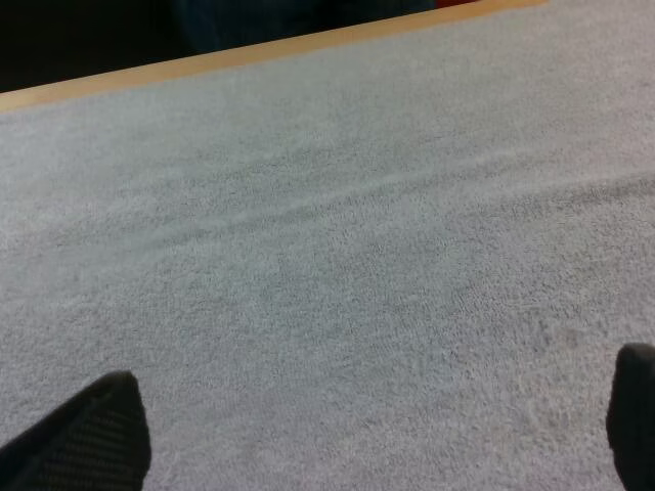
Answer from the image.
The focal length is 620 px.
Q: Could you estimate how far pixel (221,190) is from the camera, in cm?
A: 45.9
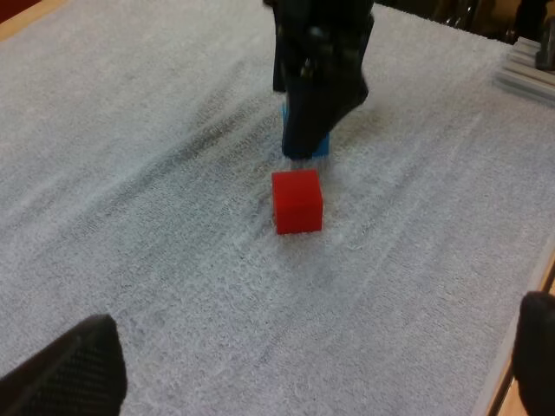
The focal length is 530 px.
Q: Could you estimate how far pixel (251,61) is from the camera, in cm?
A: 55.9
